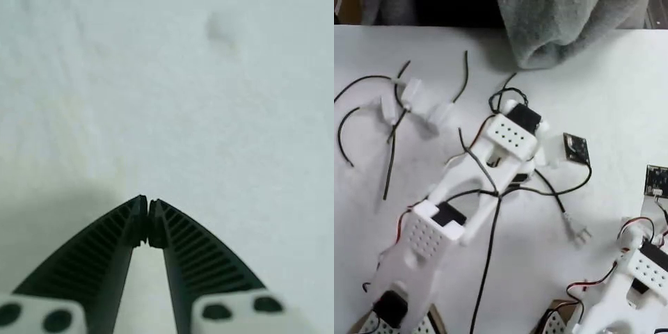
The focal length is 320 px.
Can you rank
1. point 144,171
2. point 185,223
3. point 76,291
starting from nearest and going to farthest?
point 76,291
point 185,223
point 144,171

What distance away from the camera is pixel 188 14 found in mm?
158

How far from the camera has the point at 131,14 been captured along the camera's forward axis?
0.494 feet

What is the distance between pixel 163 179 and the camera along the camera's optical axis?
15.1cm

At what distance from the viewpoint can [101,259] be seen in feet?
0.32

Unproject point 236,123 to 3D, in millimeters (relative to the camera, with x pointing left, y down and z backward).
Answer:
(-35, -22, -162)

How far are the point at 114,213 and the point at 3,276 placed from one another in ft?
0.20

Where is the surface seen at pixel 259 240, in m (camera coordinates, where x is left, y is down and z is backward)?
(-0.047, 0.037, -0.163)

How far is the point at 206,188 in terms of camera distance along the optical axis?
0.16 m

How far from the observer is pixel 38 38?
141 millimetres

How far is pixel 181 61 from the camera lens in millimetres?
156

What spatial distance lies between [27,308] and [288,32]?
17.4 cm

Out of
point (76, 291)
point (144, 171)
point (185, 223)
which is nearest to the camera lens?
point (76, 291)

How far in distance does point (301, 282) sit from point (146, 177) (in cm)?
10.0

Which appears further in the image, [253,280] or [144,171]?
[144,171]

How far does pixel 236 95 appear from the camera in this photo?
6.39 inches

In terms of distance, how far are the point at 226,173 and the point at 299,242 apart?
54 millimetres

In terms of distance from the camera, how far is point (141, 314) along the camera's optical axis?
148mm

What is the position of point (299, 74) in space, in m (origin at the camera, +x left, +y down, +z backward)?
(-0.071, -0.049, -0.172)

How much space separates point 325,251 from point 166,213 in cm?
10.6

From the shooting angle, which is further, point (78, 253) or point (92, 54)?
point (92, 54)

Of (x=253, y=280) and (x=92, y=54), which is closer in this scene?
(x=253, y=280)
